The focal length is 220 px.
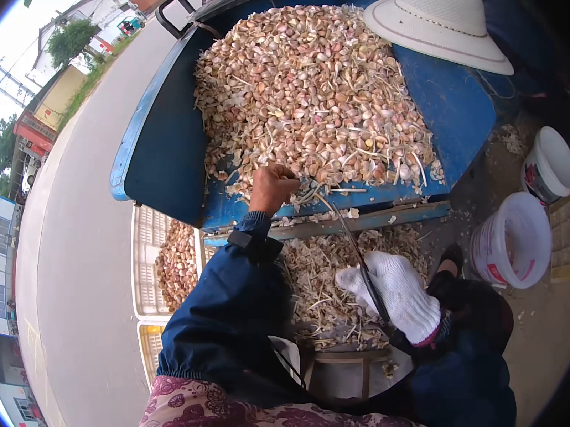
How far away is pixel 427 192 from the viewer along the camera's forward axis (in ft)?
1.269

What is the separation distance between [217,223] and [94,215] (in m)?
1.955

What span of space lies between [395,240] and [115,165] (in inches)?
34.59

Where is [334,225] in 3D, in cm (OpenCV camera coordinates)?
(10.3, 2.4, 44.8)

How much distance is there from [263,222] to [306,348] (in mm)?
574

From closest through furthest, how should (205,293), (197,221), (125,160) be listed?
1. (205,293)
2. (125,160)
3. (197,221)

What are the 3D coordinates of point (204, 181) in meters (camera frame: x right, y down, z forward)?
(-0.229, -0.092, 0.594)

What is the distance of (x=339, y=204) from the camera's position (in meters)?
0.447

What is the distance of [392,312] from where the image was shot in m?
0.203

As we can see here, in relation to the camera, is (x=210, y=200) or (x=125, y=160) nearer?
(x=125, y=160)

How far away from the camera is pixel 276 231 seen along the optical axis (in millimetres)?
487

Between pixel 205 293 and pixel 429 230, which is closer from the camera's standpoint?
pixel 205 293

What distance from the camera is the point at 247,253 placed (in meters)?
0.328

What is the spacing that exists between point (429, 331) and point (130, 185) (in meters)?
0.532

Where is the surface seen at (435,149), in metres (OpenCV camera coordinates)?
(0.348, -0.149, 0.403)

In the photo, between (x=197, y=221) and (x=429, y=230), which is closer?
(x=197, y=221)

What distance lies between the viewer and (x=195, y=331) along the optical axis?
0.739 ft

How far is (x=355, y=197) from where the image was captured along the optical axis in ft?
1.439

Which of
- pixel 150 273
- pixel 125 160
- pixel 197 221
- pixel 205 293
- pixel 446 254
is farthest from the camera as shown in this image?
pixel 150 273

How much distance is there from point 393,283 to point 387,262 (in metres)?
0.030

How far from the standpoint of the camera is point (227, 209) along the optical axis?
53.8 centimetres

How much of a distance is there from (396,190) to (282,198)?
23.6 centimetres

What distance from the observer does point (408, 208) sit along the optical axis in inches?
15.77
